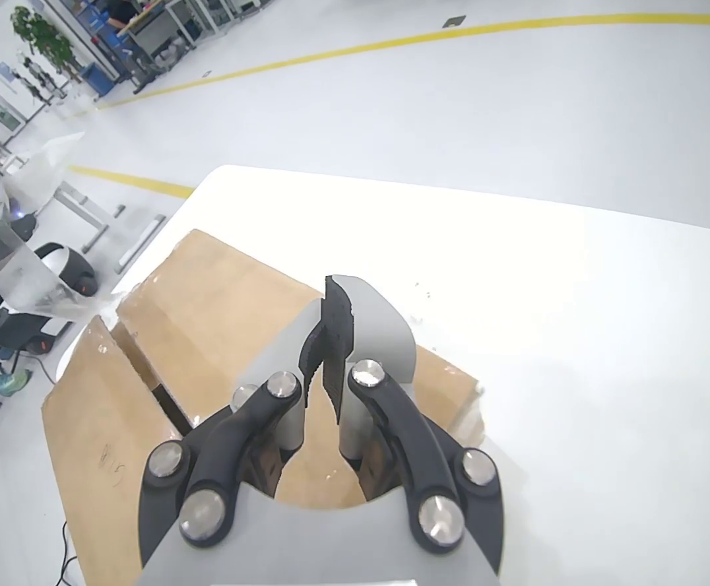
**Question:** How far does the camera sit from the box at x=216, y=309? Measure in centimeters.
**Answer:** 23.5 centimeters

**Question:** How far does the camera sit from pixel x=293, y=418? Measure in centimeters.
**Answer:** 8.2 centimeters

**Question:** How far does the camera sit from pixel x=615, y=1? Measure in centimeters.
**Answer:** 149.4 centimeters

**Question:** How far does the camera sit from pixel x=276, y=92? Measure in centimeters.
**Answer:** 222.1 centimeters

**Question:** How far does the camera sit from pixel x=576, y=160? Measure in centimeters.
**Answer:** 112.8 centimeters

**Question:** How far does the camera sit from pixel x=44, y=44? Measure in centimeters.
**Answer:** 358.8 centimeters

